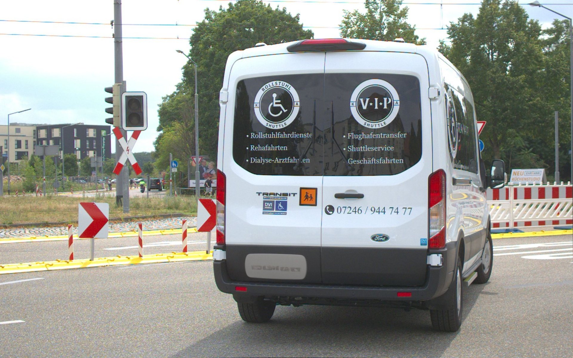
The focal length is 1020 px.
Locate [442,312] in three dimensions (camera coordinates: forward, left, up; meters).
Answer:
(8.18, -1.26, -1.09)

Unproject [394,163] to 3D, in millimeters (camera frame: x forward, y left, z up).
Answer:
(7905, -847, 91)

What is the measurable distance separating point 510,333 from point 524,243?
10355mm

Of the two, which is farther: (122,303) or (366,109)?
(122,303)

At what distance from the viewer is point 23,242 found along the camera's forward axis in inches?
718

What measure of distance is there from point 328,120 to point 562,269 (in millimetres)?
7535

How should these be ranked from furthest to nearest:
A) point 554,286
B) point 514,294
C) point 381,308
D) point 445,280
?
point 554,286
point 514,294
point 381,308
point 445,280

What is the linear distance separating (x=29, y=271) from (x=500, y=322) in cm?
672

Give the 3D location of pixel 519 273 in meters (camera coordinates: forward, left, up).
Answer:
(13.92, -3.20, -1.33)

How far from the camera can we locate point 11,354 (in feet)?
26.1

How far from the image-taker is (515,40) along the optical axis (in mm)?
54908

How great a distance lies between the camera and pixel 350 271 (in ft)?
26.1

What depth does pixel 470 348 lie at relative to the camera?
8.30 m

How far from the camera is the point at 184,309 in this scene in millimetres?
10258

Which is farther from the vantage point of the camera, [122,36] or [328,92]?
[122,36]

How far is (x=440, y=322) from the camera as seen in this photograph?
8594mm

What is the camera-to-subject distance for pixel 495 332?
29.8 feet

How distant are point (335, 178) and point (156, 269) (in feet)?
20.9

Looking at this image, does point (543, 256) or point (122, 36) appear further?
point (122, 36)

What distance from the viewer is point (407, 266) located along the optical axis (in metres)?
7.87

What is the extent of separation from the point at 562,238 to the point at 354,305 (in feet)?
41.1

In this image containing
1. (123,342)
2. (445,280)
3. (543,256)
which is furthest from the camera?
(543,256)

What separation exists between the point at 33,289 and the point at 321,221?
5545 millimetres
